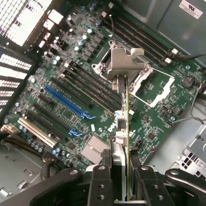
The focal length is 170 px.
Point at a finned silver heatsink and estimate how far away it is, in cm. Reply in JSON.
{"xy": [93, 150], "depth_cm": 32.6}
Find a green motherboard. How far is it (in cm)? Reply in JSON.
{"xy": [71, 81], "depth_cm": 31.0}
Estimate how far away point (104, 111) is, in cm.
33.1
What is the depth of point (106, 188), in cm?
8.2
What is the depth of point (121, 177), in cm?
12.3
